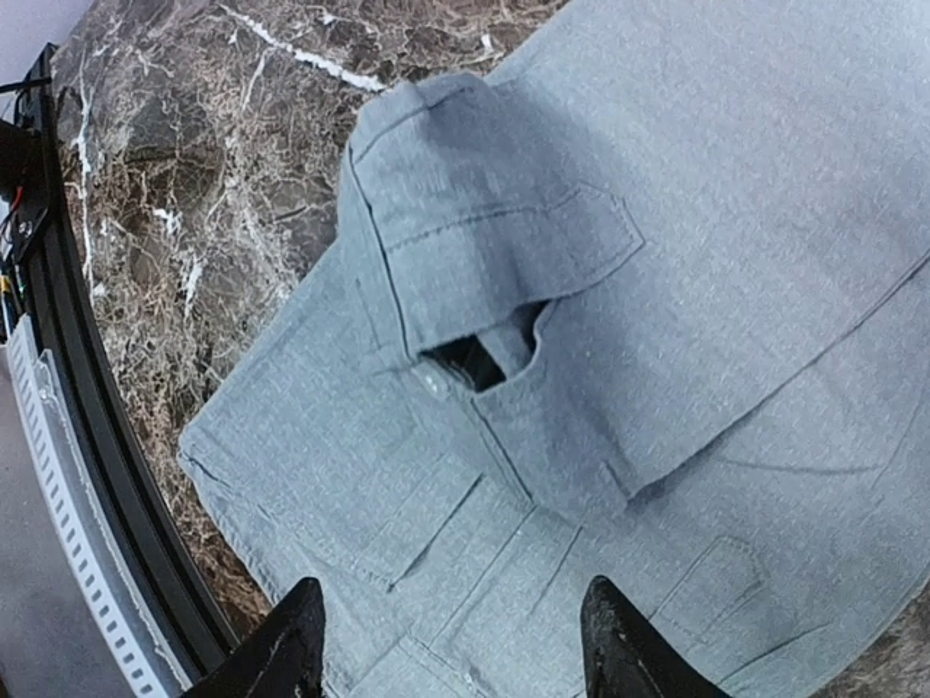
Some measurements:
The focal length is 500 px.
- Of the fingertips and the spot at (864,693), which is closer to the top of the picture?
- The fingertips.
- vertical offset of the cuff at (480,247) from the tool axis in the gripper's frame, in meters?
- Up: 0.061 m.
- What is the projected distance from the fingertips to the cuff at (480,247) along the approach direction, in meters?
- Approximately 0.046 m.
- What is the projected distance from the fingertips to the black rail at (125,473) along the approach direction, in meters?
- Approximately 0.113 m.
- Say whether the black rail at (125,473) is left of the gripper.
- Yes.
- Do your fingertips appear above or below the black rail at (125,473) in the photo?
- Below.
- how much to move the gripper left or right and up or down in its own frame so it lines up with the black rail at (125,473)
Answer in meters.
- Left: 0.179 m, down: 0.071 m.
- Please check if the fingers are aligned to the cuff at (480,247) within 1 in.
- No.
